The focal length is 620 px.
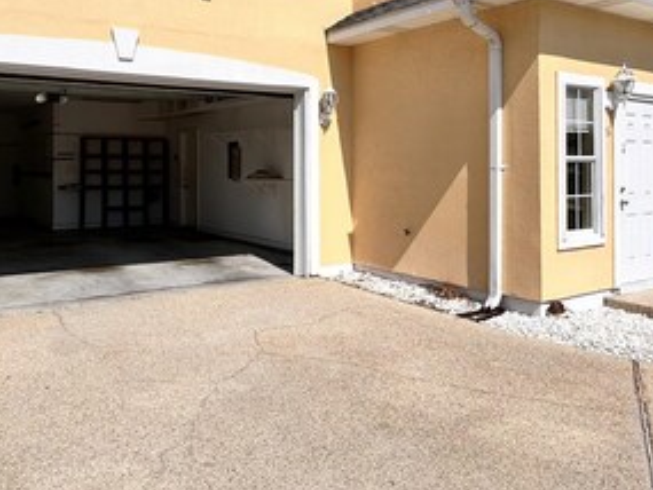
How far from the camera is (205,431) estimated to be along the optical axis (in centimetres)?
428

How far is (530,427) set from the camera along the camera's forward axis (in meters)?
4.69

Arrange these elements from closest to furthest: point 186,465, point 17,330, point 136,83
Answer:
point 186,465 → point 17,330 → point 136,83

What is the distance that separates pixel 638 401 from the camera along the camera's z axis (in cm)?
524

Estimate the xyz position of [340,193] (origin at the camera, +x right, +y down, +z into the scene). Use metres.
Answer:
(0.16, -0.87, 9.77)

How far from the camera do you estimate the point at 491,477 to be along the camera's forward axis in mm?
3939

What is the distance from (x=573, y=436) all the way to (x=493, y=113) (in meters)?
4.11

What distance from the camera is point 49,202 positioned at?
47.2 feet

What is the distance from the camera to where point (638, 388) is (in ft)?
18.2

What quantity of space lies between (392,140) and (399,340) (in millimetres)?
3512

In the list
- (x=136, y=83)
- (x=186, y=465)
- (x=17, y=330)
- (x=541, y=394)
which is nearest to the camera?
(x=186, y=465)

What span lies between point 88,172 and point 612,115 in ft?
37.2

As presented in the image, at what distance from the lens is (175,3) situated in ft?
25.2

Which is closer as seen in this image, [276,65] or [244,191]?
[276,65]

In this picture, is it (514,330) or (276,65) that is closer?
(514,330)

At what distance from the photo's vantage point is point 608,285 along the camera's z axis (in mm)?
8239

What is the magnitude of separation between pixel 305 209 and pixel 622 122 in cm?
435

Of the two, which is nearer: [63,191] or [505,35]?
[505,35]

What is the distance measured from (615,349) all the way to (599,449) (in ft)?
8.14

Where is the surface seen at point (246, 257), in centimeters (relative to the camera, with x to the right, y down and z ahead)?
(-153, 16, 1127)

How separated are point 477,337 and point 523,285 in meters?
1.20

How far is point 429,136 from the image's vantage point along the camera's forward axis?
8467mm

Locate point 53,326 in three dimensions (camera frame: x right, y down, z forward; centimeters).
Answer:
(-300, 86, 656)
